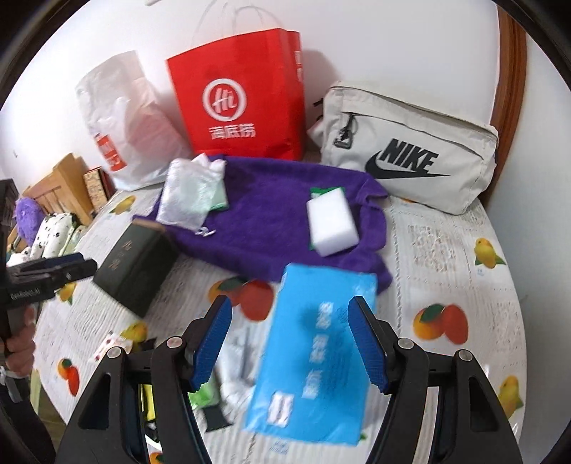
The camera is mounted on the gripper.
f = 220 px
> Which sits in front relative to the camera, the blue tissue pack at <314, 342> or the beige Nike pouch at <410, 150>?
The blue tissue pack
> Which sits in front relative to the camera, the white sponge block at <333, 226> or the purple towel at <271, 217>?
The white sponge block
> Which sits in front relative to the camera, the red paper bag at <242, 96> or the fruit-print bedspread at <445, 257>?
The fruit-print bedspread
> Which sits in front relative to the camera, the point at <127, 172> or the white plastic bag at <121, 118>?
The white plastic bag at <121, 118>
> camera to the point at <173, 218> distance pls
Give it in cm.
About 30.9 cm
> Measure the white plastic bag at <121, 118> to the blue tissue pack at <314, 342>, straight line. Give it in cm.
About 48.1 cm
